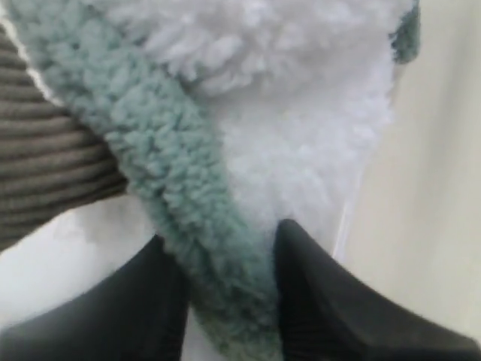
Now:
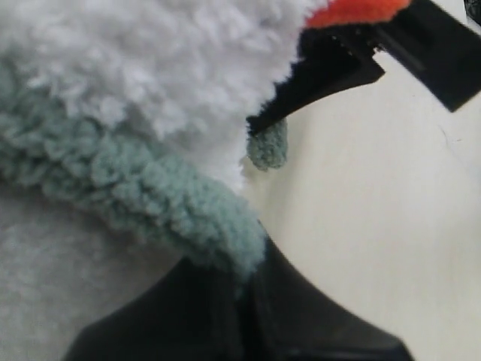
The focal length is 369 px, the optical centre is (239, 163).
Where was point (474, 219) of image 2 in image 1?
out of view
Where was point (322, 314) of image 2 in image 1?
on the gripper
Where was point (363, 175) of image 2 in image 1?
out of view
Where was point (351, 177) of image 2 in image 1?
out of view
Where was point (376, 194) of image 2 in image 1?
out of view
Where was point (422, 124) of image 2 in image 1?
out of view
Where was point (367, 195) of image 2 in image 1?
out of view
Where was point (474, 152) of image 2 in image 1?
out of view
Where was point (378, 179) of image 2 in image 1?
out of view
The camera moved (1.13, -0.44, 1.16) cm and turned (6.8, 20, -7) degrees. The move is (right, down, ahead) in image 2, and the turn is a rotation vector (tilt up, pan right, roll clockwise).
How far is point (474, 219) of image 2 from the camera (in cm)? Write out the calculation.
Match in image 1: out of view, so can't triangulate
Depth: about 32.5 cm
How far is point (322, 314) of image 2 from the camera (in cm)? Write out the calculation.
Match in image 1: it moves with the camera, so can't triangulate
Depth: about 6.4 cm
